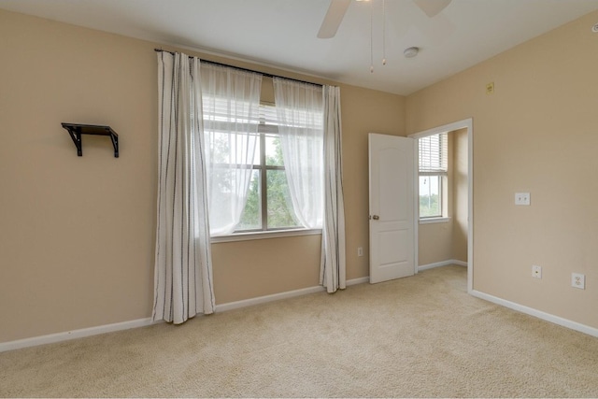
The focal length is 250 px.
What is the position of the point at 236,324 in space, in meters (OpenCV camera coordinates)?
(-0.58, 1.18, 2.39)

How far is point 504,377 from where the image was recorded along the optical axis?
164 centimetres

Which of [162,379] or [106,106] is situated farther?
[106,106]

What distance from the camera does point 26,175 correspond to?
2.05 m

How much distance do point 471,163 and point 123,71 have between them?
12.2ft

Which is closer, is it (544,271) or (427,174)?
(544,271)

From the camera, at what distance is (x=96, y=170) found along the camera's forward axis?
7.35 ft

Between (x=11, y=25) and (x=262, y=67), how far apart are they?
6.71 feet

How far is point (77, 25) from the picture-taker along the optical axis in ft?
7.14

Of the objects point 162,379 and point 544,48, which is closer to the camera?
point 162,379

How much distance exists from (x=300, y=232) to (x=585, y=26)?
3.12 meters

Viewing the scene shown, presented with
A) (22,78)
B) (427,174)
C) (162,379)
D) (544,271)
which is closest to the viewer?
(162,379)

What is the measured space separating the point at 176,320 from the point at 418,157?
3.68m

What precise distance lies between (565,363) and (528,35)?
275 cm

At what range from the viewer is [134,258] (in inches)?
93.0

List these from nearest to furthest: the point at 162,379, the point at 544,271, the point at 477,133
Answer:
the point at 162,379 → the point at 544,271 → the point at 477,133

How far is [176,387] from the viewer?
1.62 m

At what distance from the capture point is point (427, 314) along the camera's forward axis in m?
2.53

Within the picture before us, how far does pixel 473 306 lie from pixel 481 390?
138 cm

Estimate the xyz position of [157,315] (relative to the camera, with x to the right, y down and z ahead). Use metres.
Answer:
(-1.31, 1.07, 2.36)

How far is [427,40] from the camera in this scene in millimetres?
2439

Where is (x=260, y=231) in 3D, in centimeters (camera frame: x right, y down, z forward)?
(-44, 36, 290)

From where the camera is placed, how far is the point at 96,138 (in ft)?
7.36
